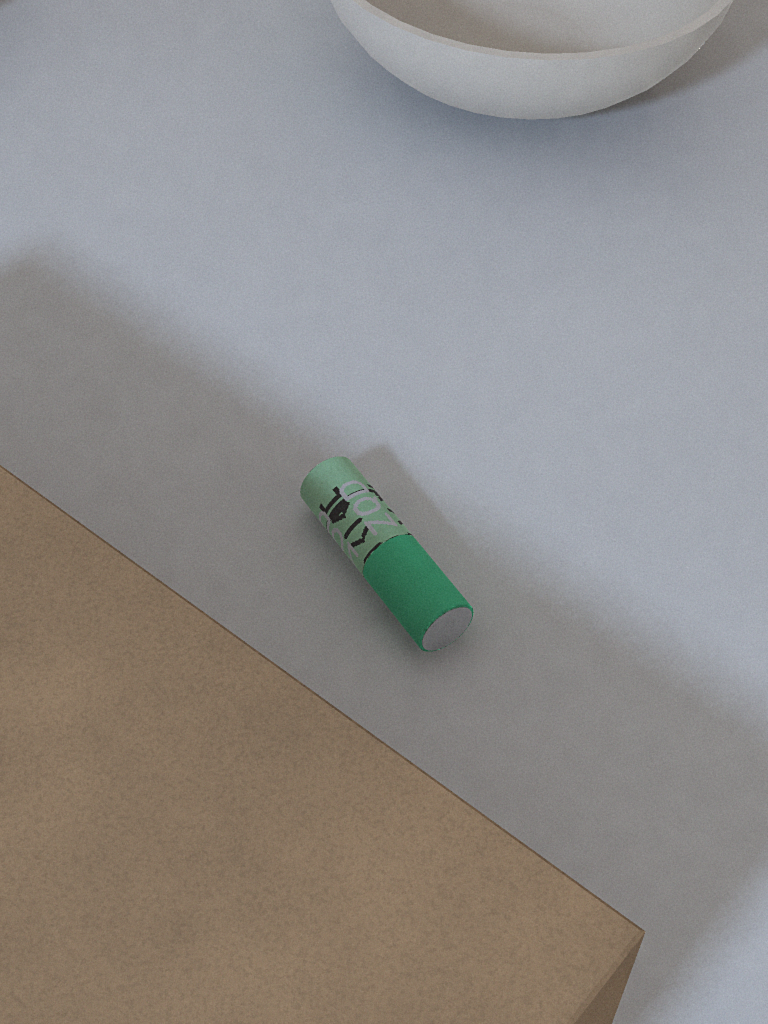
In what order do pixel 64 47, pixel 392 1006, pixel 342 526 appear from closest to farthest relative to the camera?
pixel 392 1006
pixel 342 526
pixel 64 47

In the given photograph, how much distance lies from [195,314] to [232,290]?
0.013 meters

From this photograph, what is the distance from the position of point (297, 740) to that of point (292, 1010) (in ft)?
0.150

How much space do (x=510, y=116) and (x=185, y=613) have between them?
231 millimetres

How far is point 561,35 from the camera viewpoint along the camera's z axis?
49.9 centimetres

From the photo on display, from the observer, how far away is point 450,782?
0.330m

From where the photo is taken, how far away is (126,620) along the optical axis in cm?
27.8

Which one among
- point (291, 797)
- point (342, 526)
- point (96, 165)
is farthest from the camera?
point (96, 165)

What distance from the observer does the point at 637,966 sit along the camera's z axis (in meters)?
0.306

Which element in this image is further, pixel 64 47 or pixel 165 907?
pixel 64 47

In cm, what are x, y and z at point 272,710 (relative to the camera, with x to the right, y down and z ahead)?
(-1.8, 3.3, 26.7)

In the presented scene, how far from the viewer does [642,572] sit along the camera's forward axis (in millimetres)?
368

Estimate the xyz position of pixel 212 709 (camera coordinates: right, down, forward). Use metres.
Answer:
(-0.028, 0.033, 0.267)

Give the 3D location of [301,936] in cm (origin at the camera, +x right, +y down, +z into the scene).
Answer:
(-1.2, 6.3, 24.1)

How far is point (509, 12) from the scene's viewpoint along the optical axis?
506 millimetres

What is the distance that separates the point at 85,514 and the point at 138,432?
0.092 feet

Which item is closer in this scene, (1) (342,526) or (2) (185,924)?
(2) (185,924)

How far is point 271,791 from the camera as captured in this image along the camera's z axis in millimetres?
257

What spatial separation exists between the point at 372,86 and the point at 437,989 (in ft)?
1.041

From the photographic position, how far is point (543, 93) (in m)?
0.436

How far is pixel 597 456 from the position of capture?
0.391m

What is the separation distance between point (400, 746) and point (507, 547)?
0.060 metres

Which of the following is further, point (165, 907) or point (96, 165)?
point (96, 165)
